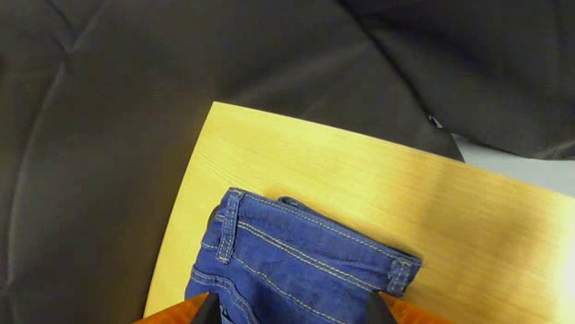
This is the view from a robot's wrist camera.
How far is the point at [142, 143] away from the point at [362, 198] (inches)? 11
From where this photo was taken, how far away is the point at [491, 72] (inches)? 11
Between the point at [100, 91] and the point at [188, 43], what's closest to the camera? point at [100, 91]
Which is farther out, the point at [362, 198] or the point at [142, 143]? point at [142, 143]
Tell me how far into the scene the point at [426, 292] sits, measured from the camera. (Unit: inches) 6
